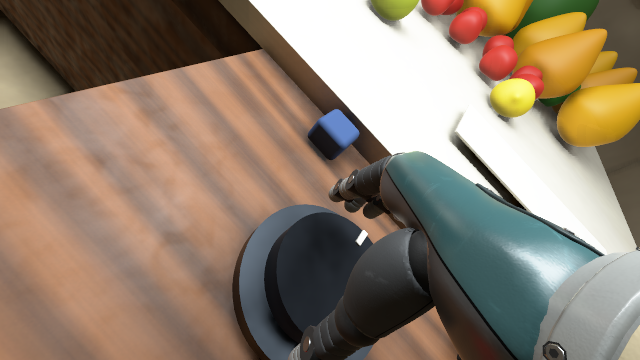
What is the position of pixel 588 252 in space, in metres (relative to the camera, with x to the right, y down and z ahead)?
(0.067, 0.018, 0.068)

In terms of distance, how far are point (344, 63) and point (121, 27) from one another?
0.596 metres

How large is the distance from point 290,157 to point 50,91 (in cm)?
116.8

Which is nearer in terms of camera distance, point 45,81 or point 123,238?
point 123,238

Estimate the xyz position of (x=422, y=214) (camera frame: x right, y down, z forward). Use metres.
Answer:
(0.037, 0.012, 0.097)

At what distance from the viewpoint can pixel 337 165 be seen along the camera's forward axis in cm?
36.6

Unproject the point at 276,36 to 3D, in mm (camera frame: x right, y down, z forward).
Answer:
(-61, -201, 380)

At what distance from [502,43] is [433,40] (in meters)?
0.269

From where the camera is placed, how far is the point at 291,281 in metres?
0.206

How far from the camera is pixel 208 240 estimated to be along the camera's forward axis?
0.235 m

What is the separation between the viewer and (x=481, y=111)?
0.671 m

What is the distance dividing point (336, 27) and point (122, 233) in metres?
0.446

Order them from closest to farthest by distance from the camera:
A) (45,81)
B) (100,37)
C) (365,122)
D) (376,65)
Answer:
(365,122) < (376,65) < (100,37) < (45,81)

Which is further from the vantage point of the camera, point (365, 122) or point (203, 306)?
point (365, 122)

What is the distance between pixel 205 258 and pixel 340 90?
0.911 ft

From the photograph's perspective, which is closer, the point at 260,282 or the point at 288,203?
the point at 260,282

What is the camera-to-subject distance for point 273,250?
22.6cm

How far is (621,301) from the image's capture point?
4.8 cm

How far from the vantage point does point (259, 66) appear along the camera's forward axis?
0.381m

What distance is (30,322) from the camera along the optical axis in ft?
0.528

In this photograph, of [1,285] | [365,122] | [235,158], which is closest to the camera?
[1,285]

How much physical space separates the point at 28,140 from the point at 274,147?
0.668 ft

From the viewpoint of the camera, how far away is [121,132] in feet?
0.789
